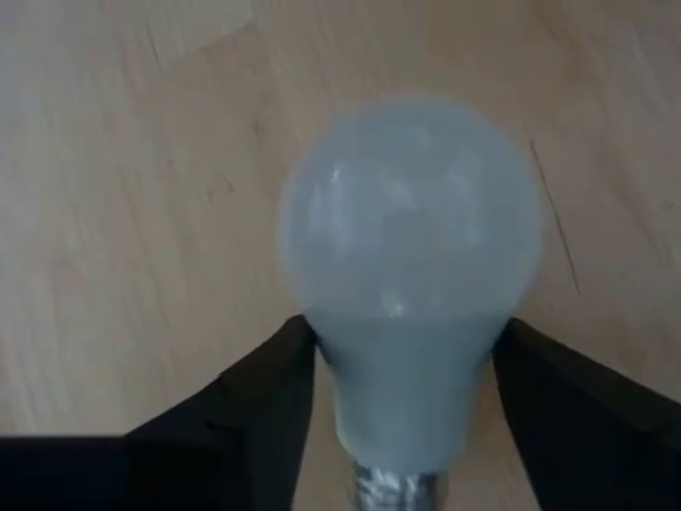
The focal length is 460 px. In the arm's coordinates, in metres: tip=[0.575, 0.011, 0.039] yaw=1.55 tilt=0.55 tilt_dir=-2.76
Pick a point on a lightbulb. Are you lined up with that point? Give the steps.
Lightbulb: pixel (409, 215)
Going straight down, the gripper lands at: (403, 339)
Gap right in the picture ~ 0.003 m
Gap up in the picture ~ 0.028 m
Picture right, in the arm's axes = (cos(yaw), sin(yaw)) = (cos(1.55), sin(1.55)) = (0.021, 1.000)
Picture up, in the arm's axes = (-sin(yaw), cos(yaw)) = (-1.000, 0.021)
Move = gap right * picture right + gap up * picture up = 0.003 * (0.021, 1.000) + 0.028 * (-1.000, 0.021) = (-0.028, 0.004) m
New position = tip + move = (0.575, 0.011) + (-0.028, 0.004) = (0.547, 0.015) m
Length of the move = sqrt((-0.028)**2 + 0.004**2) = 0.028 m
Lined up (within 0.02 m)? 0.028 >= 0.02, so no
